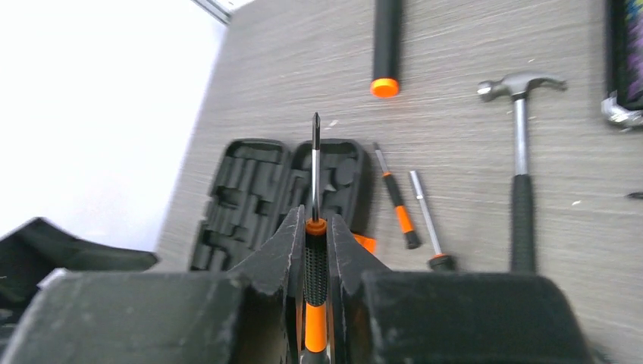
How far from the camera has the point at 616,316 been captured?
24.2 cm

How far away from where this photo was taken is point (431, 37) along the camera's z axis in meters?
0.416

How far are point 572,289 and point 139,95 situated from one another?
2.685 feet

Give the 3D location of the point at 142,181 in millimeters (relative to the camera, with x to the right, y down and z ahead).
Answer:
(-412, -3, 744)

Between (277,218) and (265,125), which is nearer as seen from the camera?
(277,218)

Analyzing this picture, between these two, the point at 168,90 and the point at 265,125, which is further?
the point at 168,90

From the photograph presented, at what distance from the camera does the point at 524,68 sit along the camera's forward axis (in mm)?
333

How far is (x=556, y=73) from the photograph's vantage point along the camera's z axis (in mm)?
313

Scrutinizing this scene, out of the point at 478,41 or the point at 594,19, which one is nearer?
the point at 594,19

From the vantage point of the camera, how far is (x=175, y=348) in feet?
0.098

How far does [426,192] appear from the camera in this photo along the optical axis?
0.363 m

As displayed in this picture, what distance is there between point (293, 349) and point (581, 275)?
0.273m

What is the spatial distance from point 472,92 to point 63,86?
0.722m

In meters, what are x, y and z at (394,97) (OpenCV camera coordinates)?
(0.093, -0.111, 0.426)

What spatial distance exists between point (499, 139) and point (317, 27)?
385 millimetres

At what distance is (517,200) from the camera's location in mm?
292

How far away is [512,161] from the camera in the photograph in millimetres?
316

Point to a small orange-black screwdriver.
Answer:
(316,258)
